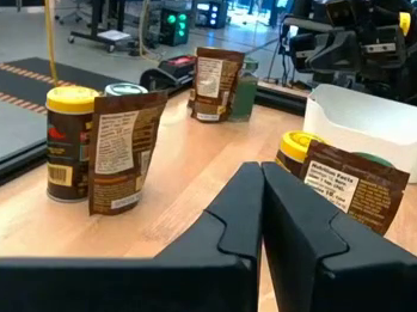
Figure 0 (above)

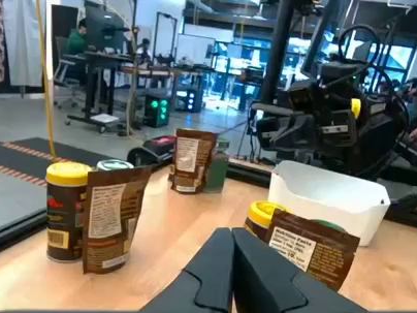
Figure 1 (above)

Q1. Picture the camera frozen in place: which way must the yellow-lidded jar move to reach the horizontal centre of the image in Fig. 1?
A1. right

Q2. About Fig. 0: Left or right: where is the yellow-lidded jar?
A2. right

